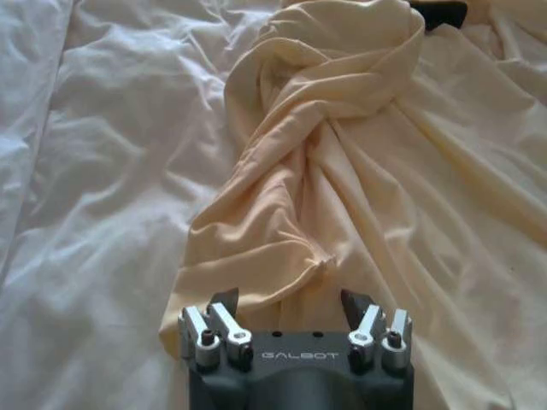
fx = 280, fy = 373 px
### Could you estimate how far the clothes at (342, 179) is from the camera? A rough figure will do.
29cm.

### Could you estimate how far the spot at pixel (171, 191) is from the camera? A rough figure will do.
34cm.

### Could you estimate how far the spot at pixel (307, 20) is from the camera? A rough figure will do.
45cm.

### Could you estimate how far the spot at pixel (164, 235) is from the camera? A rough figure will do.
31cm.

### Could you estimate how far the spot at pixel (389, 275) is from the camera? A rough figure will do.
24cm.

